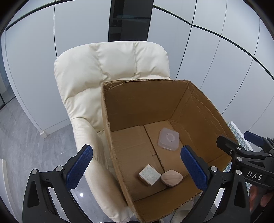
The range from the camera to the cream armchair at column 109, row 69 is 36 cm.
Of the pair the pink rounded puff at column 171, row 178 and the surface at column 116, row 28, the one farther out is the surface at column 116, row 28.
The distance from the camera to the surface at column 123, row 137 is 38 cm.
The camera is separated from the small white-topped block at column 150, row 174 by 25 cm.
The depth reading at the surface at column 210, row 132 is 27 cm.
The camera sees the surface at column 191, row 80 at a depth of 128 cm.
